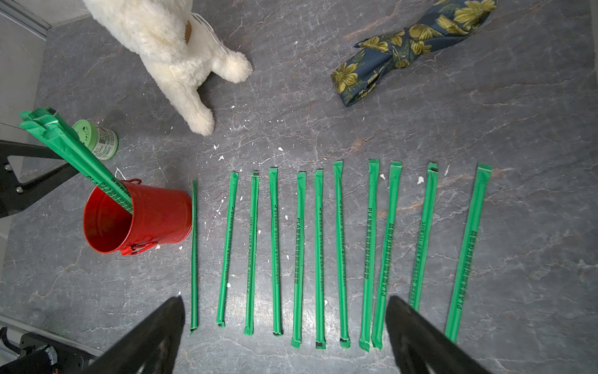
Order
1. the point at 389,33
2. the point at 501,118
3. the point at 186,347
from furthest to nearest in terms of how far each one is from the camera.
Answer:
the point at 389,33
the point at 501,118
the point at 186,347

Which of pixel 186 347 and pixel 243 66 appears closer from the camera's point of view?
pixel 186 347

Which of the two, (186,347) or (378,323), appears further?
(378,323)

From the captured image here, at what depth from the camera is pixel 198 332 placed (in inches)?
13.70

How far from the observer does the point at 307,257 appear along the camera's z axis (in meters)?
0.314

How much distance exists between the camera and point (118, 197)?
0.272 meters

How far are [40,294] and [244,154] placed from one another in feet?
1.842

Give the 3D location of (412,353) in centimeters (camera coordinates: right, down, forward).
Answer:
(4.7, 5.8, 7.9)

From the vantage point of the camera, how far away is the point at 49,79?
555mm

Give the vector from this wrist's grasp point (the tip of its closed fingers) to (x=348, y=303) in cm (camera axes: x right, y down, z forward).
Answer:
(8.4, 10.1, 19.7)

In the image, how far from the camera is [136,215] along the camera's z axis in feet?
0.922

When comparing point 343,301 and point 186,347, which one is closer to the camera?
point 186,347

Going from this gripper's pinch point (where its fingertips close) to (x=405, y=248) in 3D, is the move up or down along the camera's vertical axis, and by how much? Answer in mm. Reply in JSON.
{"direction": "down", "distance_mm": 26}

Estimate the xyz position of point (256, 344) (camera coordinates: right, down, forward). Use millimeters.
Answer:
(-49, 223, 320)

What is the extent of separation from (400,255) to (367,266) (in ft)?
0.152

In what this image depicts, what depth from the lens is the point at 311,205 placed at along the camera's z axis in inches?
12.67

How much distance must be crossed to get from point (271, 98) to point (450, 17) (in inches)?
10.18

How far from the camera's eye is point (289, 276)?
12.54 inches

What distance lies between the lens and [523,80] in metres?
0.267

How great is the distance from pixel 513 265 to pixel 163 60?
0.473 m

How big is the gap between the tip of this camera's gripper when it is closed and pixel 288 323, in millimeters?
255

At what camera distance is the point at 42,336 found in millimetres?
443

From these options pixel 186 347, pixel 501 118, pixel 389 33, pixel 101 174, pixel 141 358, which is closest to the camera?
pixel 141 358

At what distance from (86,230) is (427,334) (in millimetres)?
396

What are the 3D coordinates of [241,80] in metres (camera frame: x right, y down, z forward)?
(-0.082, -0.178, 0.373)

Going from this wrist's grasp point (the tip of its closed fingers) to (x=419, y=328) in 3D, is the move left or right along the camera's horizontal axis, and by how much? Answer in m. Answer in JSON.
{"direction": "right", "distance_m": 0.046}

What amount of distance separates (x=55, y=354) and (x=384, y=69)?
0.763m
